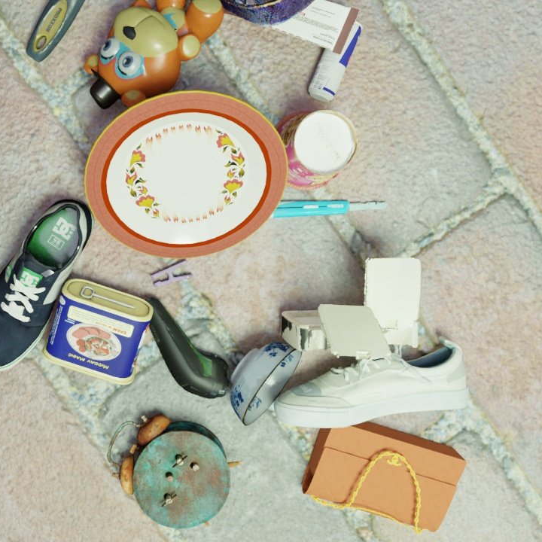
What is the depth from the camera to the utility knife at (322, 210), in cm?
85.0
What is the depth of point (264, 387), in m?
0.807
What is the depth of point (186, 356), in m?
0.825
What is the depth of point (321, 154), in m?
0.747
